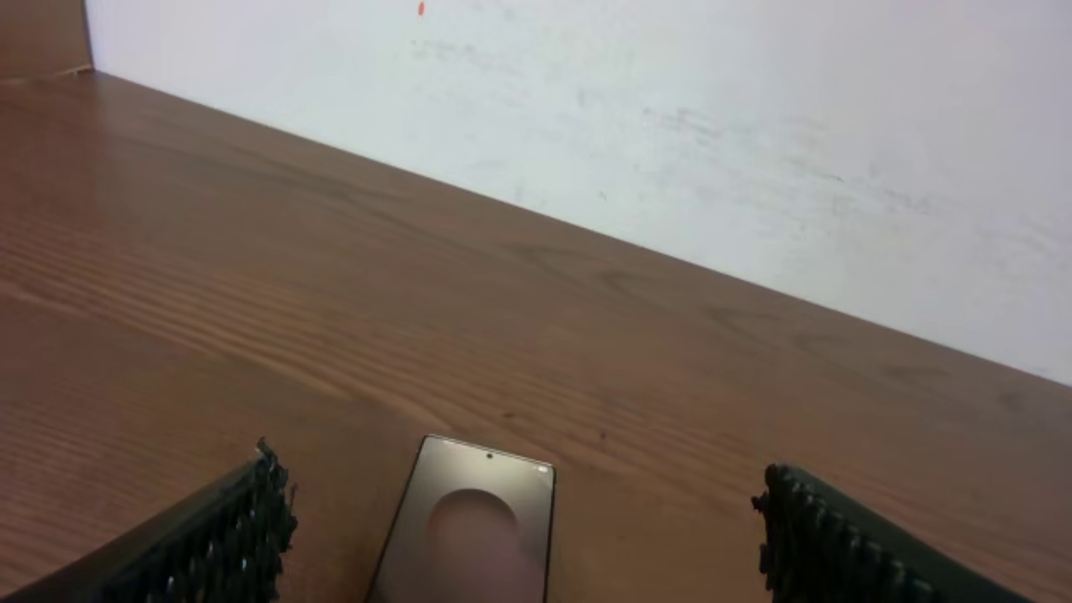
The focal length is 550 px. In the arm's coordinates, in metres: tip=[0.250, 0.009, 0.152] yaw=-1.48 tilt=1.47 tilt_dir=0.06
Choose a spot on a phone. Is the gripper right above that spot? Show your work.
Phone: at (466, 550)
Where the gripper would land: below the picture
Gap right in the picture ≈ 0.011 m
Gap up in the picture ≈ 0.091 m
Picture right, in the arm's axes = (cos(yaw), sin(yaw)) = (cos(-1.48), sin(-1.48)) = (0.091, -0.996)
Picture up, in the arm's axes = (-sin(yaw), cos(yaw)) = (0.996, 0.091)
Move = gap right * picture right + gap up * picture up = 0.011 * (0.091, -0.996) + 0.091 * (0.996, 0.091) = (0.092, -0.003) m
Goal = tip + move = (0.250, 0.009) + (0.092, -0.003) = (0.342, 0.006) m
Length of the move = sqrt(0.092^2 + (-0.003)^2) = 0.092 m
Lined up (within 0.02 m)? 0.092 >= 0.02, so no
